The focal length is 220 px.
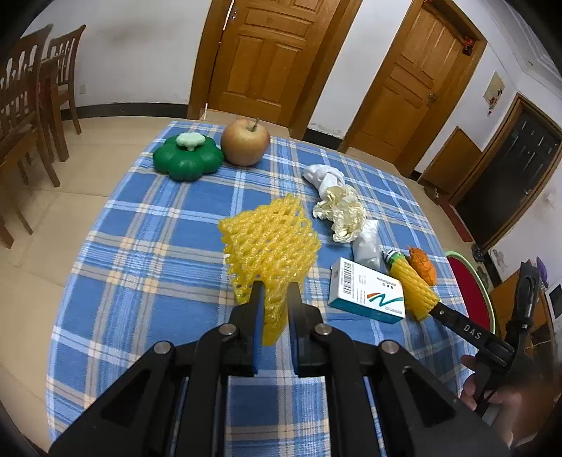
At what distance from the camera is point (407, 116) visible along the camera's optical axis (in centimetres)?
172.1

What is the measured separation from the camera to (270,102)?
1651mm

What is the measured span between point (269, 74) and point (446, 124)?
1.837 m

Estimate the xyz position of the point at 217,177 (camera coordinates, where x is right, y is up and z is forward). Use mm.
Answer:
(-79, 71, 268)

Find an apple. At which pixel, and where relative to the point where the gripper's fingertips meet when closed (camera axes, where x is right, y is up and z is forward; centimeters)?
(246, 141), offset (-4.2, 15.3, 13.2)

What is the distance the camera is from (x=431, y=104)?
1.548 metres

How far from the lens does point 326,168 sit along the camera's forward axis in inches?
11.38

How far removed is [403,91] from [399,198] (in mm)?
1945

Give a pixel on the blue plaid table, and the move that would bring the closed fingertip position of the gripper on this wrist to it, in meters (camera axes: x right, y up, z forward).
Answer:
(147,246), offset (-0.123, 0.021, 0.047)

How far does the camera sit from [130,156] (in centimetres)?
103.5

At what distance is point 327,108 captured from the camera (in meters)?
1.516

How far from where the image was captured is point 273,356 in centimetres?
15.2

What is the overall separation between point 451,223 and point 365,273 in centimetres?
249.1

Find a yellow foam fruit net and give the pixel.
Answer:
(270, 243)

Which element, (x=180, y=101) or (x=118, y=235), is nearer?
(x=118, y=235)

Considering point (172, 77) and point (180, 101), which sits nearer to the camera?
point (172, 77)

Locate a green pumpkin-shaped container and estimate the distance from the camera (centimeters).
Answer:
(188, 158), 23.7 centimeters

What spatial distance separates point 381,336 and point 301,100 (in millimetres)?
1843

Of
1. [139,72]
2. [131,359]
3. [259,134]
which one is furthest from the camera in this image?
[139,72]

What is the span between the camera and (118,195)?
0.654ft

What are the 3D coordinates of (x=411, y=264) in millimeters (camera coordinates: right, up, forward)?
(166, -40, 230)
